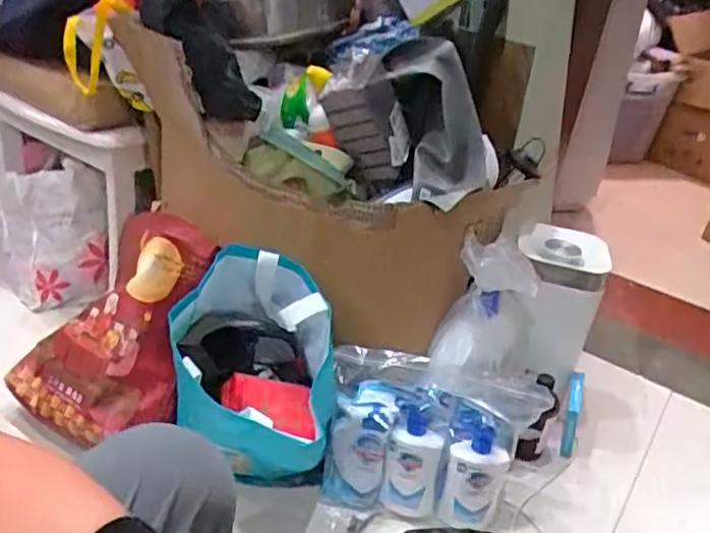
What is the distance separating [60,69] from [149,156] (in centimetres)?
26.8

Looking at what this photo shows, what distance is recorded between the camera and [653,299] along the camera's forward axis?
192.3 cm

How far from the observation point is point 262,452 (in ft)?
2.869

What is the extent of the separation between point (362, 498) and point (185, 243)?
0.510 metres

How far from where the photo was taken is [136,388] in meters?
1.006

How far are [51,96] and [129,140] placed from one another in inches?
6.93

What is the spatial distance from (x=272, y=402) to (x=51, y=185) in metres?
0.830

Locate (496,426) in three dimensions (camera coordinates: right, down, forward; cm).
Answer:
(22.0, 24.8, 97.1)

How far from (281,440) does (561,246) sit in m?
0.677

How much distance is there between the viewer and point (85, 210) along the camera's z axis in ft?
4.517

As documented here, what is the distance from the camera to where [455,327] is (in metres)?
1.058

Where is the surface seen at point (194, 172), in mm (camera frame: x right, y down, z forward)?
(-306, -180, 1200)

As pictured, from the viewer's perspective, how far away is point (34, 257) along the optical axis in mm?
1430

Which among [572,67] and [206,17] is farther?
[572,67]

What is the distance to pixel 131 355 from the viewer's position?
3.260ft

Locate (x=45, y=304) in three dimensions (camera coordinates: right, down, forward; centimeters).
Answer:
(-70.2, 8.6, 142.2)

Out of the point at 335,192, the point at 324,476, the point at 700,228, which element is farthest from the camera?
the point at 700,228

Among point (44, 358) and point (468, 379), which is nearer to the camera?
point (468, 379)

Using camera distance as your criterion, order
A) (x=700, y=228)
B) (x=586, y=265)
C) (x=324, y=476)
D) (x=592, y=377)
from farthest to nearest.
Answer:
(x=700, y=228) > (x=592, y=377) > (x=586, y=265) > (x=324, y=476)

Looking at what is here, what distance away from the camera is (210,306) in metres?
1.020

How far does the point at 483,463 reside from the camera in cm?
95.7

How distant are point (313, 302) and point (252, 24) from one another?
20.35 inches
